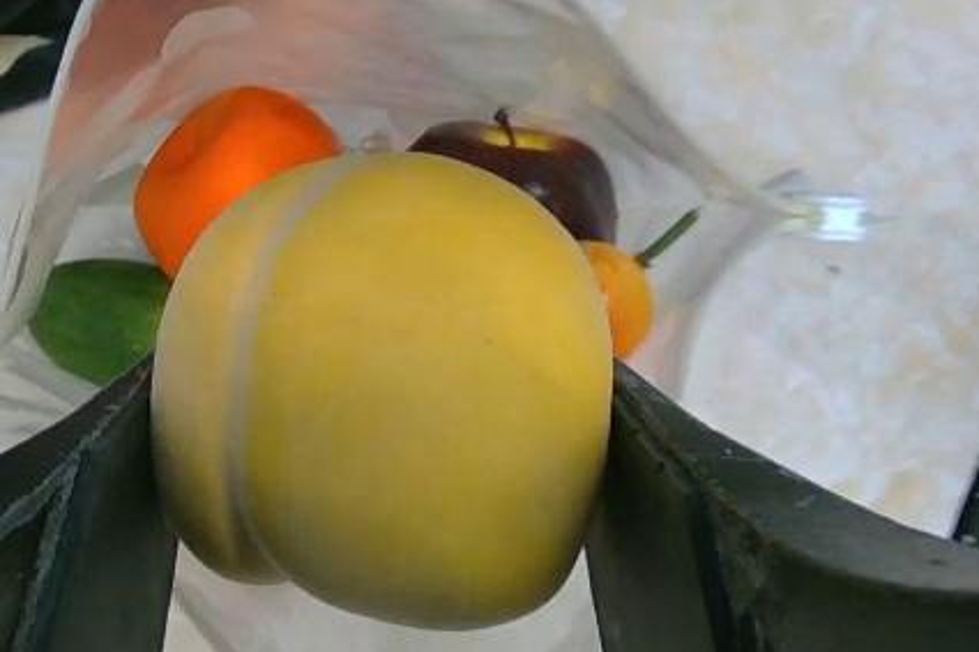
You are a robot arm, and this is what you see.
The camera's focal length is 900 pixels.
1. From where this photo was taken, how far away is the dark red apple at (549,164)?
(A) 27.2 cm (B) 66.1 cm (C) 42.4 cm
(A)
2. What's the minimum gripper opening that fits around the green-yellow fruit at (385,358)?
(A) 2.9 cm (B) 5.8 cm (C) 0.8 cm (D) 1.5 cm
(B)
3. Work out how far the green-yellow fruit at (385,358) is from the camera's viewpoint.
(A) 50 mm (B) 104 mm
(B)
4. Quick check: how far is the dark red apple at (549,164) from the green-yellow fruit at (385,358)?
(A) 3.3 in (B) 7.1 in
(B)
